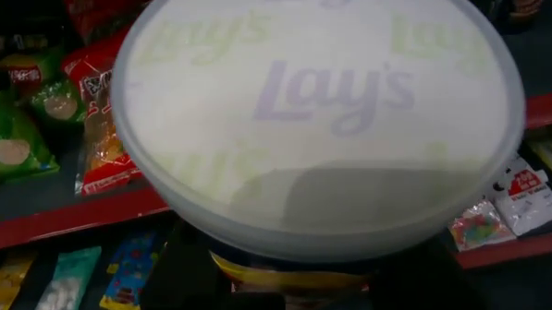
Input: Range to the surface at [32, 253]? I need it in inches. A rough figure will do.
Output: 35 in
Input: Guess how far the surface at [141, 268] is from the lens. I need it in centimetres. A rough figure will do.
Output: 78 cm
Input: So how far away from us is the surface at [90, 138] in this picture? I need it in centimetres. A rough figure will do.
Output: 45 cm
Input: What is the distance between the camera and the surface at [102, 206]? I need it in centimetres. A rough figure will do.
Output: 42 cm
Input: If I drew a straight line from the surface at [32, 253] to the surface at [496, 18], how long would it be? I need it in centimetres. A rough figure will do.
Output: 128 cm
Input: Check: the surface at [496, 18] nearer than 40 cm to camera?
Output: No
